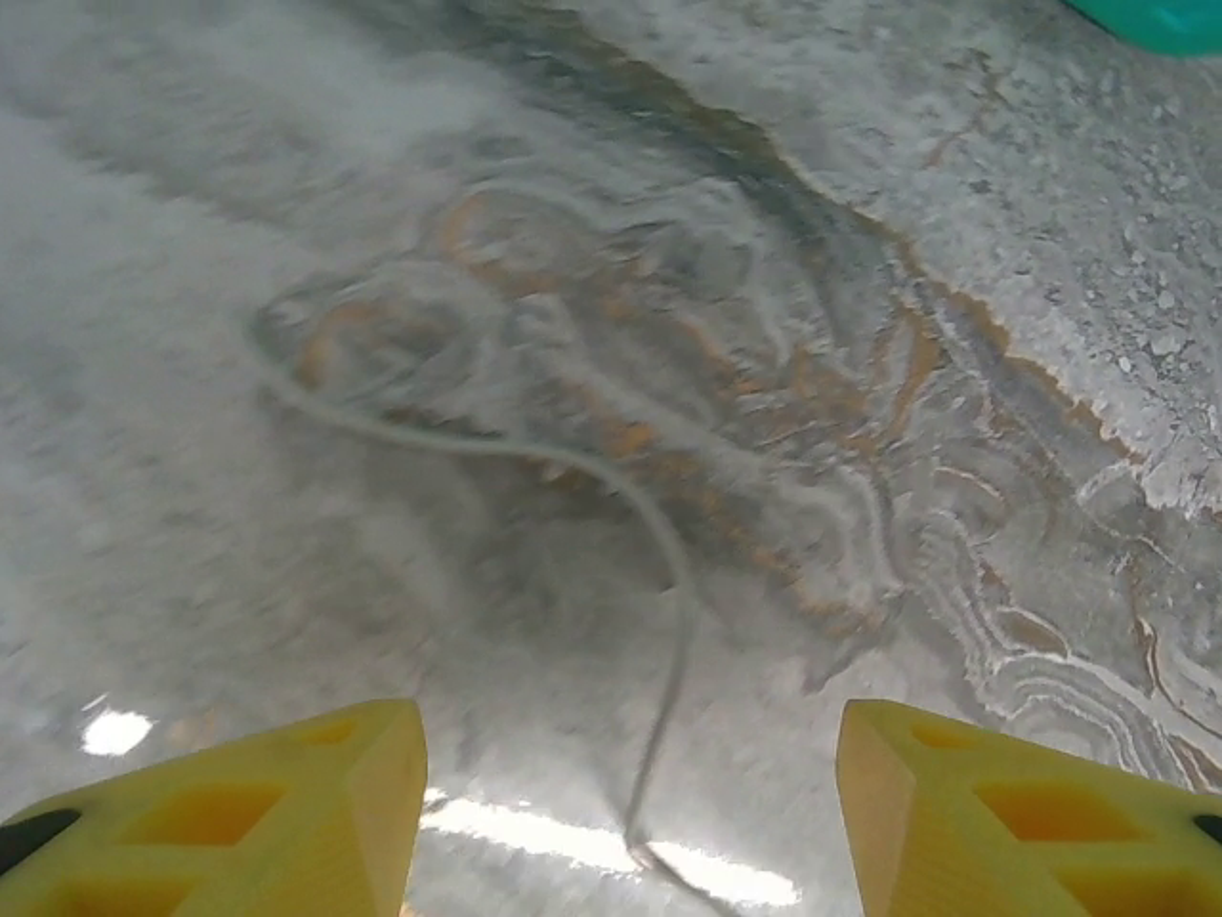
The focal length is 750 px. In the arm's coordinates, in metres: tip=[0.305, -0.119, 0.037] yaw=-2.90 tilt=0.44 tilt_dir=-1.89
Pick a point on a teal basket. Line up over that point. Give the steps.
Teal basket: at (1138, 27)
Spot straight below the gripper: (596, 679)
Error right in the picture ≈ 0.082 m
Error up in the picture ≈ 0.098 m
Picture right, in the arm's axes = (cos(yaw), sin(yaw)) = (cos(-2.90), sin(-2.90)) = (-0.971, -0.239)
Picture up, in the arm's axes = (-sin(yaw), cos(yaw)) = (0.239, -0.971)
Move = error right · picture right + error up · picture up = 0.082 · (-0.971, -0.239) + 0.098 · (0.239, -0.971) = (-0.056, -0.115) m
New position = tip + move = (0.305, -0.119) + (-0.056, -0.115) = (0.249, -0.234) m
Length of the move = √((-0.056)² + (-0.115)²) = 0.128 m
Lined up before the move (within 0.02 m)? 0.128 ≥ 0.02, so no
